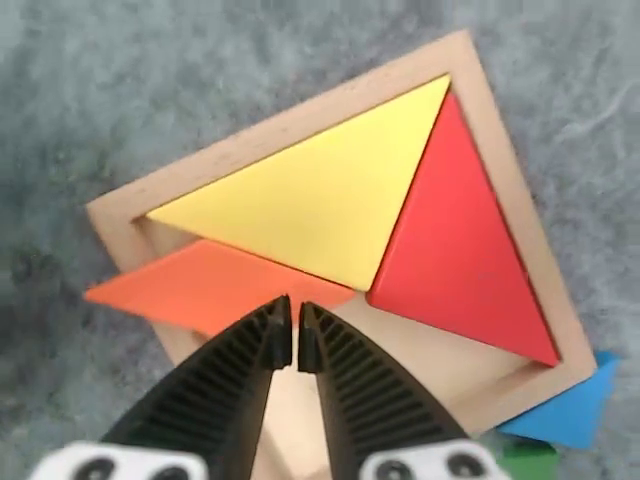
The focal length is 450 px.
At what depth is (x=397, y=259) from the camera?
0.461ft

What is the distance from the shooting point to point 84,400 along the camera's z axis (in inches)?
5.67

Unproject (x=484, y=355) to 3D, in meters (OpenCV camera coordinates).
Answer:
(0.057, 0.041, 0.155)

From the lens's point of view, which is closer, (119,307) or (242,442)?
(242,442)

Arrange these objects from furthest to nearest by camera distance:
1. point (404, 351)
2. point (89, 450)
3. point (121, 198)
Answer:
point (404, 351), point (121, 198), point (89, 450)

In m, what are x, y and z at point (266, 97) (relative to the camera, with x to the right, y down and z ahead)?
(-0.015, -0.042, 0.139)

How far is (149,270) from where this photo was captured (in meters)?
0.132

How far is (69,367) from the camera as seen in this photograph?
5.60 inches

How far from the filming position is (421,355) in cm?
15.3

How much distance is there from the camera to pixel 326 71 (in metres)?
0.140

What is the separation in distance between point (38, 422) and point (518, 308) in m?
0.156

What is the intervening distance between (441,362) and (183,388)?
0.310 ft

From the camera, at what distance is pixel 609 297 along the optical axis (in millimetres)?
157

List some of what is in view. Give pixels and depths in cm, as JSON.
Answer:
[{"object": "red triangle", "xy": [460, 251], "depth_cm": 14.2}, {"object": "yellow triangle", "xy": [311, 200], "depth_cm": 13.5}]

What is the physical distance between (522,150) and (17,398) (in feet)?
0.582

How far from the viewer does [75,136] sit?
0.135m

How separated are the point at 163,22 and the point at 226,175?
0.049m
